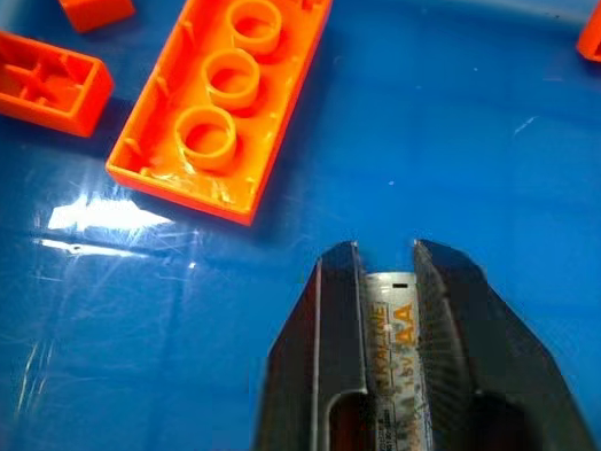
> between pixel (77, 12) and the battery at (397, 331) which is further from camera
Tell me briefly.
That would be pixel (77, 12).
> What distance separates pixel (219, 235) from the camera? Tell me briefly.
11.1 cm, roughly.
> What depth would a depth sensor at the camera report for pixel (95, 337)? Tell me briefly.
Roughly 10.4 cm from the viewpoint.
